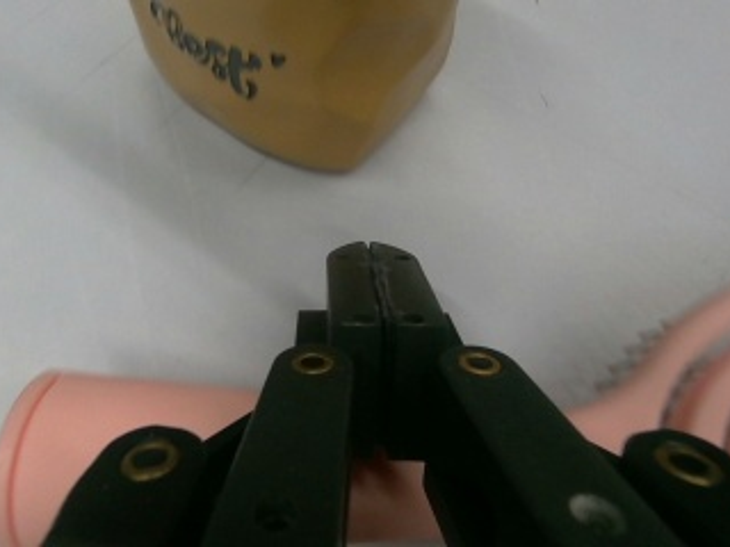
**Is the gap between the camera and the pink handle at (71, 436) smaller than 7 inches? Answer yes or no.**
yes

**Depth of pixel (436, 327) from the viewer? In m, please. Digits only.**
0.080

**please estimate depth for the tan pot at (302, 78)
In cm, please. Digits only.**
10.0

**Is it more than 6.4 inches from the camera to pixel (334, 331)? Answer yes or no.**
no

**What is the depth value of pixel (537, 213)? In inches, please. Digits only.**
5.6

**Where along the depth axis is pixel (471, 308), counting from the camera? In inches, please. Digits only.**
5.0

